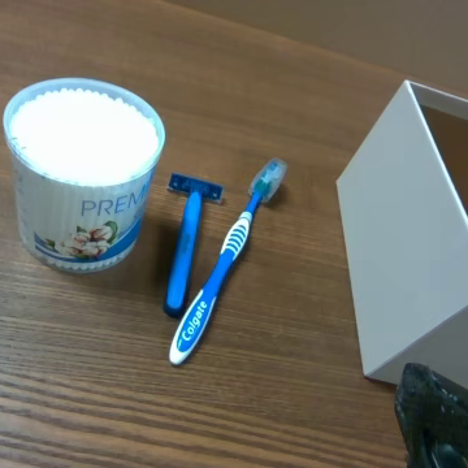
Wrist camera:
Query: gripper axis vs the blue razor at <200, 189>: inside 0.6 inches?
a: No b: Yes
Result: a: No
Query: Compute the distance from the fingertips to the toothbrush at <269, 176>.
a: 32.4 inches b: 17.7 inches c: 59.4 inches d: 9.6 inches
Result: d: 9.6 inches
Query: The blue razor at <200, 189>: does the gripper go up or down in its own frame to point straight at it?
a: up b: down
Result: b: down
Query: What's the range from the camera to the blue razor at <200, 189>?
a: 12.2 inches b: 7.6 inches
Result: a: 12.2 inches
